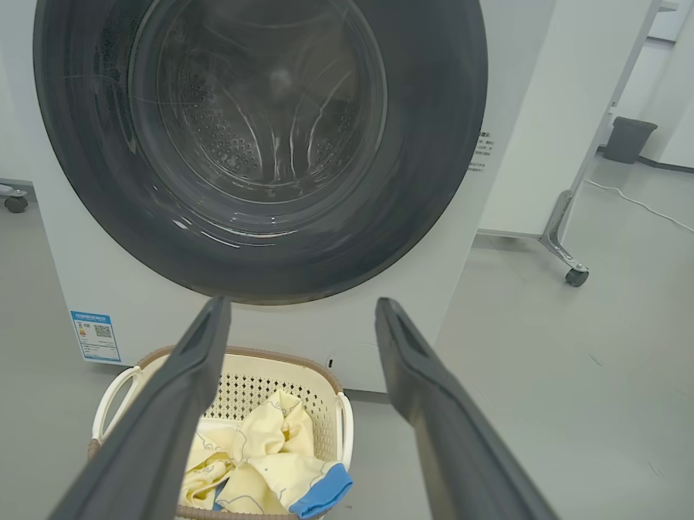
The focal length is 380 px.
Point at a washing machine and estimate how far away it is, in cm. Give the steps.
Pixel: (268, 121)
Edge pixels: (35, 187), (489, 187)
Size in the image = 489 - 35 = 454 px
Actual size ≈ 57.8 cm
Distance = focal length · actual size / size in the image = 380 · 57.8 / 454 = 48.4 cm
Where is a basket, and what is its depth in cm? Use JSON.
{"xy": [261, 372], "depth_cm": 57.0}
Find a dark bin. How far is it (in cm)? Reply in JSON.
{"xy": [631, 131], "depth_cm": 275.8}
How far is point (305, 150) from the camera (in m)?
0.494
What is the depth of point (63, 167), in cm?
44.5
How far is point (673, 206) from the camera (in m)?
1.853
